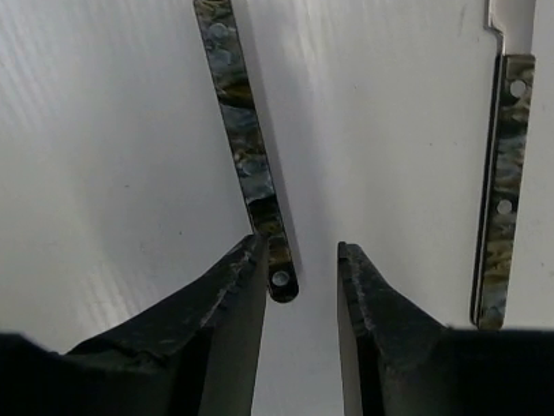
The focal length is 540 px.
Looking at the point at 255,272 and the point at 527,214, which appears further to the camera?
the point at 527,214

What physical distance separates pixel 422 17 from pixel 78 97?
0.413 feet

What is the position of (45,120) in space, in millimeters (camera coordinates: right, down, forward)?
(-81, -31, 194)

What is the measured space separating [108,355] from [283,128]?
139 mm

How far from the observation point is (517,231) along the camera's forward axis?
0.713 feet

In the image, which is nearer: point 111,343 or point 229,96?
point 111,343

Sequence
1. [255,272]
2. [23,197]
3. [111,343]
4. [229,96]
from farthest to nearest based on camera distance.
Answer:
[23,197] → [229,96] → [255,272] → [111,343]

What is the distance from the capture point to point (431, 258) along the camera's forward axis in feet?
0.719

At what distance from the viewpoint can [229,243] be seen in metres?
0.212

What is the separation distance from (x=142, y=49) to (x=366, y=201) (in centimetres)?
9.9

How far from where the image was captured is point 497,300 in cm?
21.9

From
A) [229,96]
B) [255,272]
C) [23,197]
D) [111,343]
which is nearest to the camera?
[111,343]

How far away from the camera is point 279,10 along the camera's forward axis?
18.5 centimetres

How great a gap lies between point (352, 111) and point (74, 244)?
11.6 cm

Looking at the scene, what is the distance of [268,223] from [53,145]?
0.267ft

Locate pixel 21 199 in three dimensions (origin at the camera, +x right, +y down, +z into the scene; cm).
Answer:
(-9.3, -0.3, 20.3)

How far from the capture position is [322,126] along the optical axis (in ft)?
0.654

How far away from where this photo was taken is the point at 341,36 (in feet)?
0.621

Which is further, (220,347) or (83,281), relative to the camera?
(83,281)

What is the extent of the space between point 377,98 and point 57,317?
0.494 feet

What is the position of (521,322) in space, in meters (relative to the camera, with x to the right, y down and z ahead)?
(0.109, 0.051, 0.232)

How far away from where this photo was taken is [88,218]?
20.6 centimetres

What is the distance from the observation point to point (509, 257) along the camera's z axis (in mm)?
211
